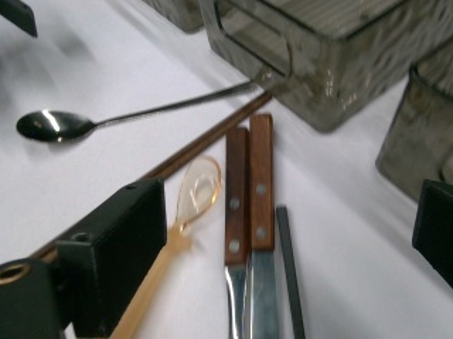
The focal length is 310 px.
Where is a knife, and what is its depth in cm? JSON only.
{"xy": [237, 137], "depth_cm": 21.0}
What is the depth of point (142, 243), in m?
0.080
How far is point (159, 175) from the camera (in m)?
0.210
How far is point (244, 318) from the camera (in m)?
0.157
